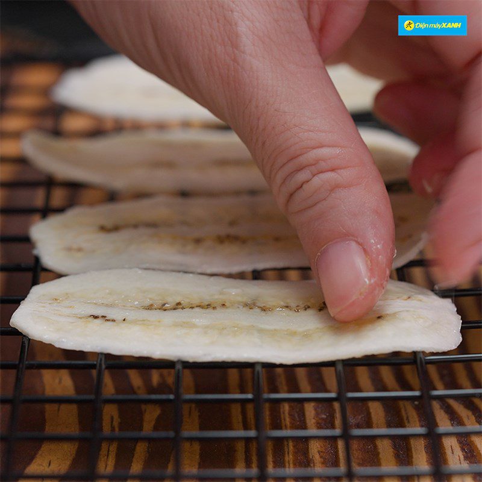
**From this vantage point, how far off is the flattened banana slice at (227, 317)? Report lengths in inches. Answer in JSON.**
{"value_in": 8.4}

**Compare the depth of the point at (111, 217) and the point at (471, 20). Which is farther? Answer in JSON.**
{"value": "point at (111, 217)"}

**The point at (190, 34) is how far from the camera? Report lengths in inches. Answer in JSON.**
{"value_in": 8.4}

